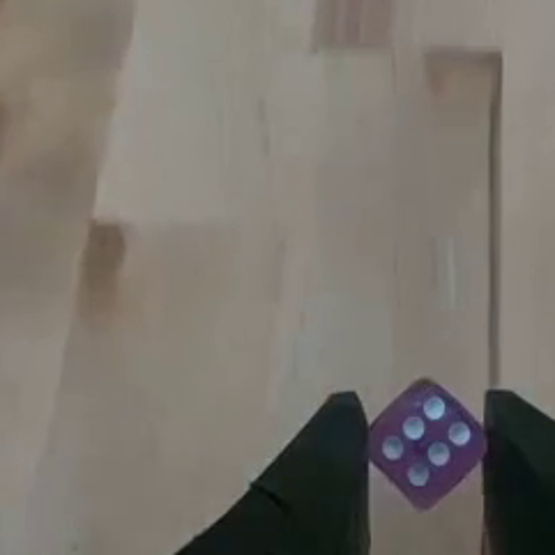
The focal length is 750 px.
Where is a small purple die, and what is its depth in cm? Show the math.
Location: (422, 441)
Edge pixels: (389, 406), (463, 481)
Apparent size = sqrt((463 - 389)^2 + (481 - 406)^2) = 105 px
True size: about 1.4 cm
Distance from the camera = focal length * true size / apparent size = 750 * 1.4 / 105 = 10.0 cm
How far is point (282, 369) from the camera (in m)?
0.146
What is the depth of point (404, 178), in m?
0.157
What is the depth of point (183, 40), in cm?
17.5
